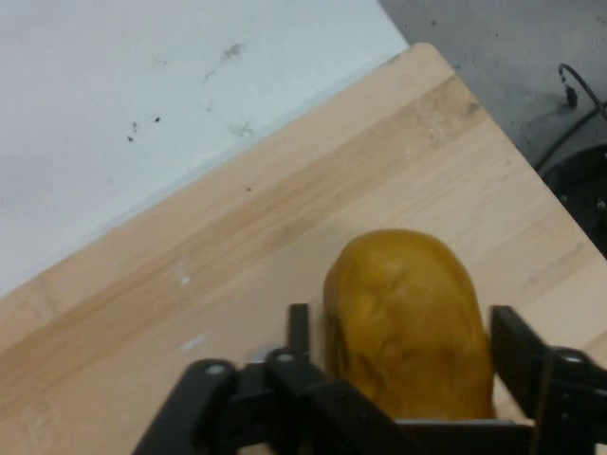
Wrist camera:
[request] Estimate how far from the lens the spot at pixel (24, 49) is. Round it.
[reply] Maybe 0.30 m.
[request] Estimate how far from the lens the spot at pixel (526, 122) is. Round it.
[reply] Maybe 1.00 m.
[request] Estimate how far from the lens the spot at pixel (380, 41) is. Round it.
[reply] Maybe 0.29 m.
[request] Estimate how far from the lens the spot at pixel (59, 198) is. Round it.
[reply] Maybe 0.28 m.
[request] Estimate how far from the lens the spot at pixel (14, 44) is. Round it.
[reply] Maybe 0.30 m.
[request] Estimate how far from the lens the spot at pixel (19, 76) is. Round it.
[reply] Maybe 0.29 m.
